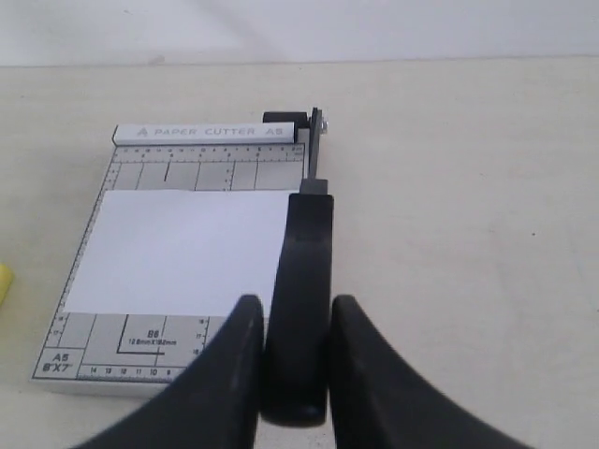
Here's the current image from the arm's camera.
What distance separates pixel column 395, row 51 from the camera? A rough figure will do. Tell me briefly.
Looks like 51 centimetres.
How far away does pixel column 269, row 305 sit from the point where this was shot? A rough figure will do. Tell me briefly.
I'd say 32 centimetres.
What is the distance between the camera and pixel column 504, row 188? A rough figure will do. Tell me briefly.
Pixel column 504, row 188 sits about 41 centimetres away.
